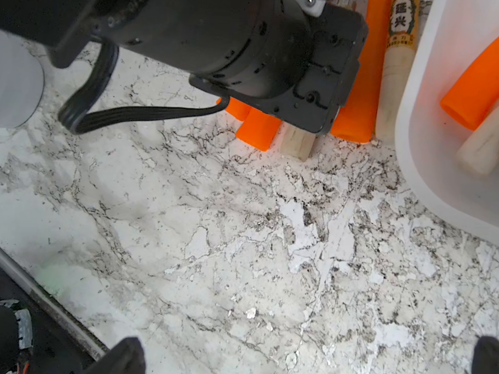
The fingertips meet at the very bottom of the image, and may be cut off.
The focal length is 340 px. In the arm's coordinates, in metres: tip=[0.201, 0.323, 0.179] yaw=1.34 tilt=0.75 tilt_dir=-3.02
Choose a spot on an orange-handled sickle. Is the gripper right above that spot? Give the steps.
Orange-handled sickle: pixel (487, 79)
Going straight down, the gripper lands at: (369, 291)
Gap right in the picture ≈ 0.090 m
Gap up in the picture ≈ 0.140 m
Picture right, in the arm's axes = (cos(yaw), sin(yaw)) = (cos(1.34), sin(1.34)) = (0.229, 0.973)
Picture up, in the arm's axes = (-sin(yaw), cos(yaw)) = (-0.973, 0.229)
Move = gap right × picture right + gap up × picture up = 0.090 × (0.229, 0.973) + 0.140 × (-0.973, 0.229) = (-0.116, 0.120) m
Goal = tip + move = (0.201, 0.323) + (-0.116, 0.120) = (0.085, 0.443) m
Distance to move = √((-0.116)² + 0.120²) = 0.167 m
Lined up (within 0.02 m)? 0.167 ≥ 0.02, so no
